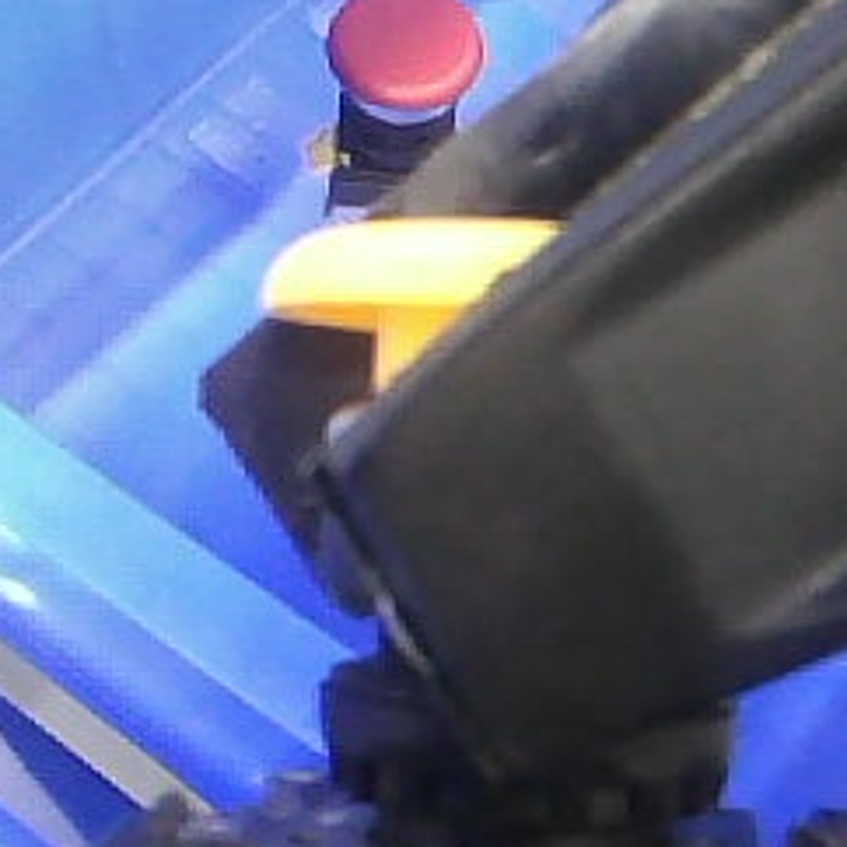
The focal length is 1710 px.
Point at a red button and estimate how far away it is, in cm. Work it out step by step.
Pixel: (400, 40)
Edges: (330, 47), (481, 47)
Size in pixels = 481 − 330 = 151 px
Real size ≈ 3.6 cm
Depth = focal length × real size / size in pixels = 1710 × 3.6 / 151 = 40.8 cm
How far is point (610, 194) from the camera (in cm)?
9.1
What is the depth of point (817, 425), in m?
0.089
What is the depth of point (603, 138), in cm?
12.7
